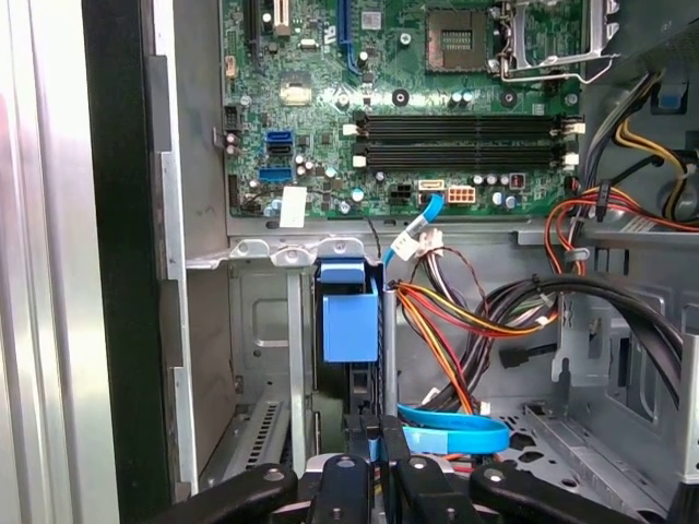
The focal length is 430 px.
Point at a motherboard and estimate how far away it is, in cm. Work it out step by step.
Location: (372, 104)
Edge pixels: (223, 109), (578, 109)
Apparent span = 578 - 223 = 355 px
True span: about 24.3 cm
Depth = focal length * true span / apparent span = 430 * 24.3 / 355 = 29.4 cm
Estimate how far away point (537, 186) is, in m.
0.302
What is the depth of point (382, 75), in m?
0.292
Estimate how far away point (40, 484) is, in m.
0.334
